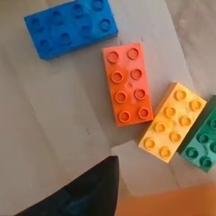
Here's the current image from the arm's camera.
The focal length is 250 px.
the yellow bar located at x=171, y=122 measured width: 3.1 cm
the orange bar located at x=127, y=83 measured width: 3.2 cm
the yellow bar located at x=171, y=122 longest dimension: 6.3 cm
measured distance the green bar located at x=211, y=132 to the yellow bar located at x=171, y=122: 3.8 cm
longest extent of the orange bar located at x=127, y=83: 6.3 cm
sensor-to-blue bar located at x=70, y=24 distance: 18.6 cm
